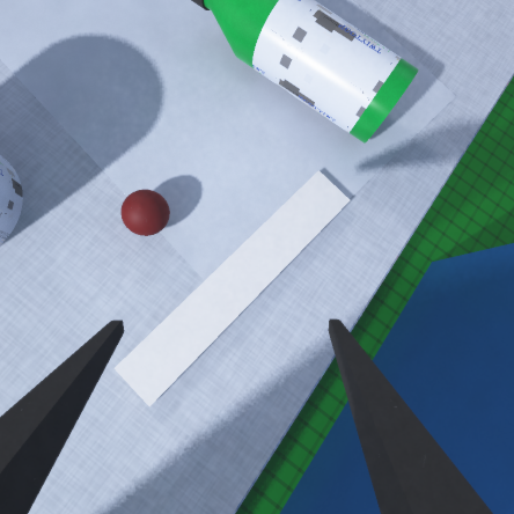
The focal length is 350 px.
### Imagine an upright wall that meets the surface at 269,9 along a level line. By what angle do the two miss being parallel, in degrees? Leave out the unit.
67

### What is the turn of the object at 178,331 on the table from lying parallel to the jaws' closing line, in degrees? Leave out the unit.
45

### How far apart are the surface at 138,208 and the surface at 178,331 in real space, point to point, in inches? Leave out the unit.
3.5

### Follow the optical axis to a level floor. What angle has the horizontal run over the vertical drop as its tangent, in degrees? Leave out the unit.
10

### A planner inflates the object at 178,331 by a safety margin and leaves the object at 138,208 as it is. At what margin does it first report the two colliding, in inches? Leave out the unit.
1.9

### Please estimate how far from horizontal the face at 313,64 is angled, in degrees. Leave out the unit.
48

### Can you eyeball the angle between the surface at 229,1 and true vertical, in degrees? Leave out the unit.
42

